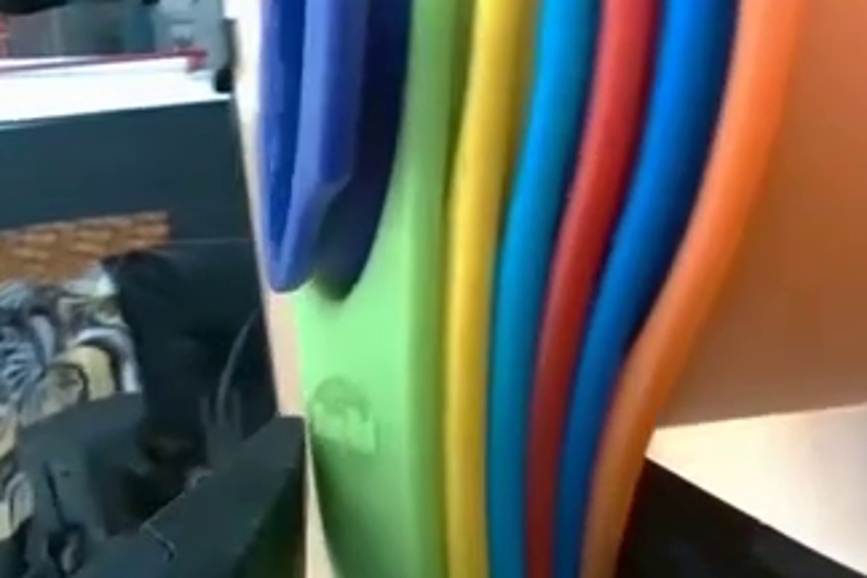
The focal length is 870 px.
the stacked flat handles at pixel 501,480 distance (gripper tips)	4 cm
